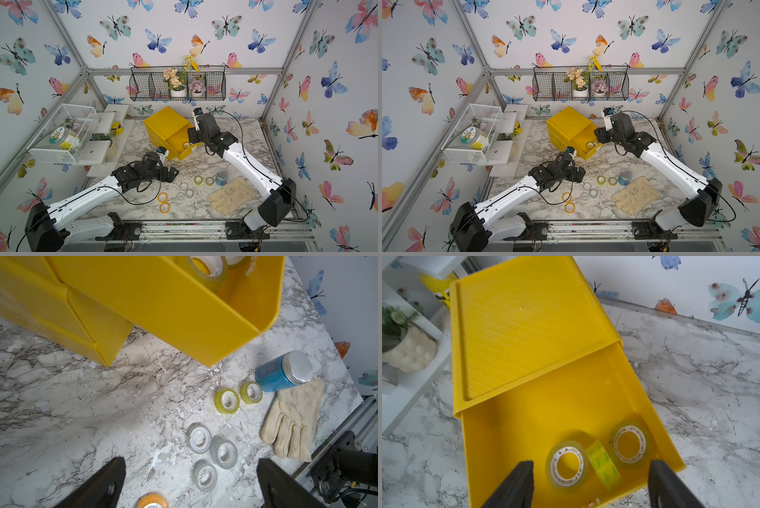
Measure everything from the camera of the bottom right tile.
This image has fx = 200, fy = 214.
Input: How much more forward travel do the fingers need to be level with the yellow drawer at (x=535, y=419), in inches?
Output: approximately 5.1 inches
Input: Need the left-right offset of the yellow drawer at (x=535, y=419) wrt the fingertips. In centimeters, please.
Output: left: 6.6 centimeters
